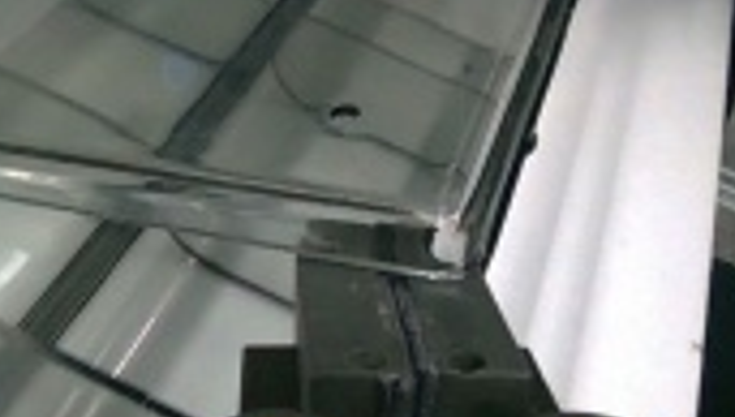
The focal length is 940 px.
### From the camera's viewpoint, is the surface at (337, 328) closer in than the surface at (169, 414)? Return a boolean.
True

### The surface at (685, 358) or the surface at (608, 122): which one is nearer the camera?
surface at (685, 358)

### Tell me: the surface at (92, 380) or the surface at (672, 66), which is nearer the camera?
surface at (92, 380)

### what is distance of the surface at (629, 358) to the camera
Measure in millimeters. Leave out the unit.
211

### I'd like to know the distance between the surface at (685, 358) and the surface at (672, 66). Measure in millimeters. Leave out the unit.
119

